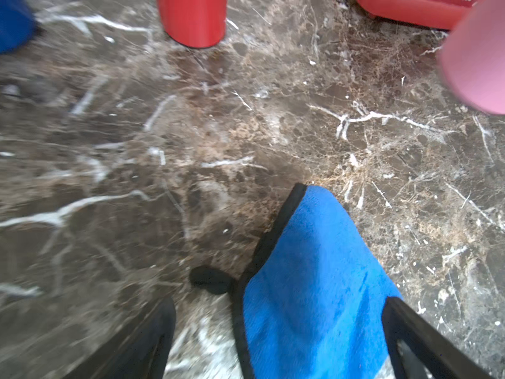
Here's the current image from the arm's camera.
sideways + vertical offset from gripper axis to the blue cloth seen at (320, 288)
2.8 centimeters right; 2.9 centimeters down.

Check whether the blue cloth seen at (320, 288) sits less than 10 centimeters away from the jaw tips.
Yep.

